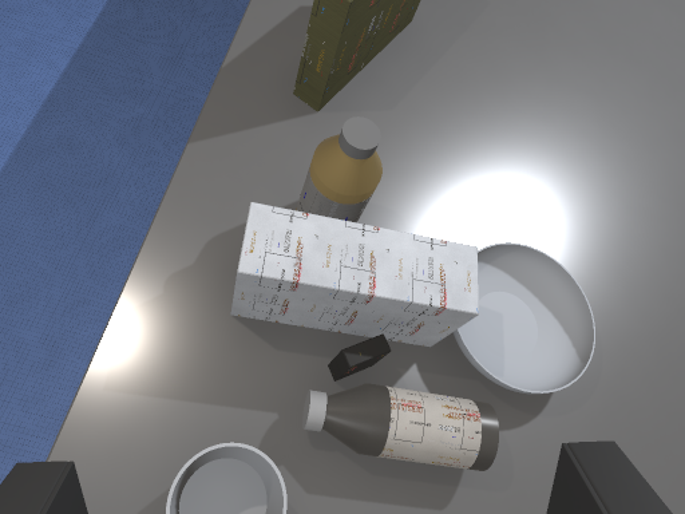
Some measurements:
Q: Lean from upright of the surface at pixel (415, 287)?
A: 90°
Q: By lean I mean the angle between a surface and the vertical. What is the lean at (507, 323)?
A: 90°
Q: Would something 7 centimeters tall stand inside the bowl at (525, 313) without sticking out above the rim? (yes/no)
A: no
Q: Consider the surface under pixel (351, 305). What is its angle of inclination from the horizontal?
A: 90°
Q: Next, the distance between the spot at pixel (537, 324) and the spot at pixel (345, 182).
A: 25 centimeters
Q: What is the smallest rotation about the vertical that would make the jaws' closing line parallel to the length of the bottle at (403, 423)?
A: 8°
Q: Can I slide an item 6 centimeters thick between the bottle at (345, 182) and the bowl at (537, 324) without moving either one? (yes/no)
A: yes
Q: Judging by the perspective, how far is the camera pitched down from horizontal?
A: 62°
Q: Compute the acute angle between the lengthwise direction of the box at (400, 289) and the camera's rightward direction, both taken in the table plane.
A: 5°
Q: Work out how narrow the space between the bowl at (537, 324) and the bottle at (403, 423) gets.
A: 2 centimeters
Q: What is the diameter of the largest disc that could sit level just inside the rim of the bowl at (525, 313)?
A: 14 centimeters
